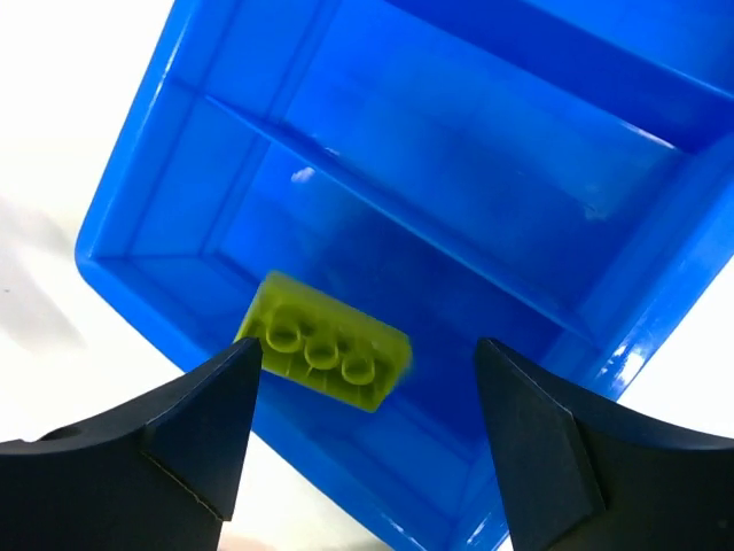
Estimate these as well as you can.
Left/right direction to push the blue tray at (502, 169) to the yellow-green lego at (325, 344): left.
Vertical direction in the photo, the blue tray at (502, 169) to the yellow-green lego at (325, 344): down.
